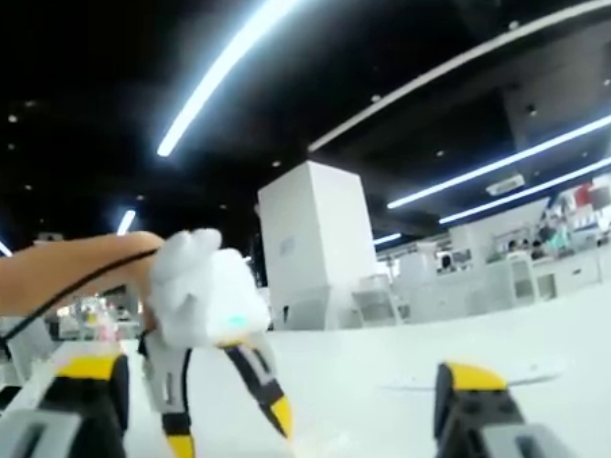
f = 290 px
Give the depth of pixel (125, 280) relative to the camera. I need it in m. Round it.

0.21

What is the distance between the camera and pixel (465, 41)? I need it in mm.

1945

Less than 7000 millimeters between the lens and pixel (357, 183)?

yes

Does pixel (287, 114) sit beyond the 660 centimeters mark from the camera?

no

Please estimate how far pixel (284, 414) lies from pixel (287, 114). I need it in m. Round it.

2.86

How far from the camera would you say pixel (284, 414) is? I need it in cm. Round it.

23

